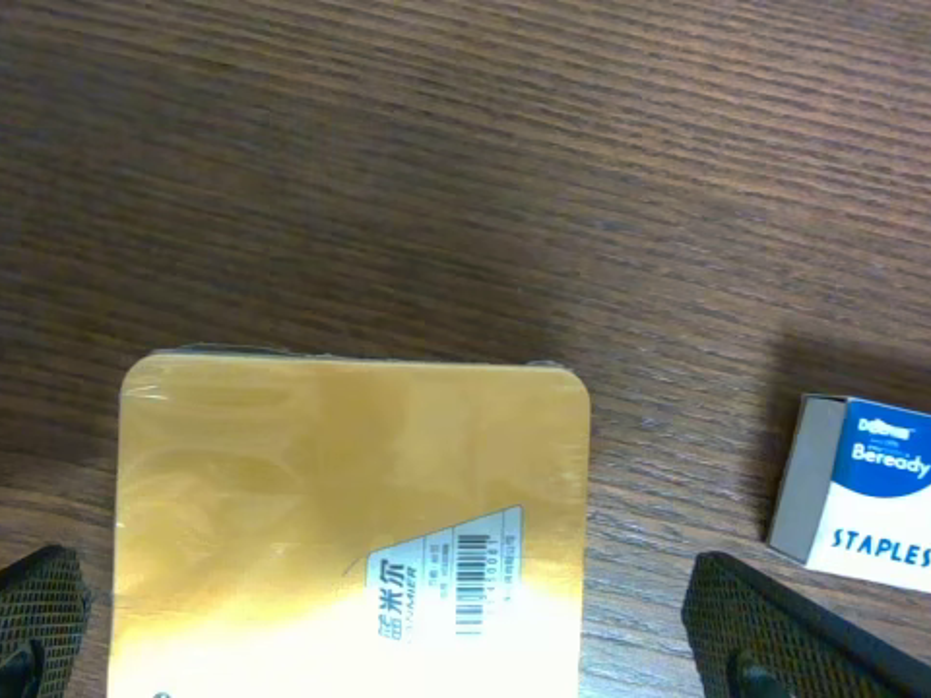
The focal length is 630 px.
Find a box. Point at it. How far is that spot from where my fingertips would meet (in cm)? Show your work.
Where the fingertips would meet: pixel (386, 578), depth ≈ 9.5 cm
Box: pixel (895, 497), depth ≈ 10.8 cm
Ahead = object depth - fingertip depth = 10.8 - 9.5 = 1.3 cm
Right of the fingertips ≈ 8.8 cm
Down from the fingertips ≈ -0.9 cm
Straight-line distance = √(ahead² + right² + down²) = √(1.3² + 8.8² + (-0.9)²) = 8.9 cm
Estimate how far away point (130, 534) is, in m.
0.106
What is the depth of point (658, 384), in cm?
12.3
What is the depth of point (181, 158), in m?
0.122
